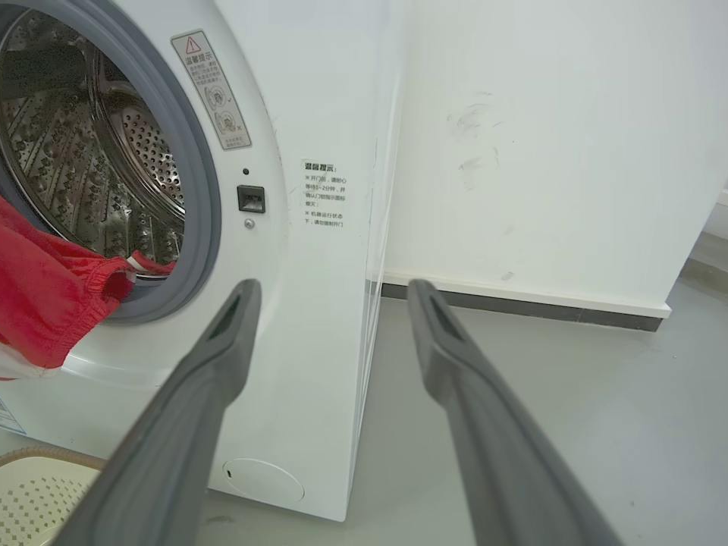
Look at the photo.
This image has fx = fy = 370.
A string stretched from the spot at pixel (96, 414) to the spot at pixel (270, 153) would measure 45.4 cm.
The z-distance from the camera to the spot at pixel (73, 396) is 45.9 cm.
The distance between the lens and the spot at pixel (18, 361) is 26.6 cm.
The distance separating the spot at pixel (73, 396) and the spot at pixel (308, 374) is roughly 35.4 cm.
The photo places the spot at pixel (270, 153) at a depth of 27.6 cm.
The scene depth at the spot at pixel (489, 252) is 93.2 cm.
The distance from the camera to the spot at pixel (308, 374) is 36.8 cm.
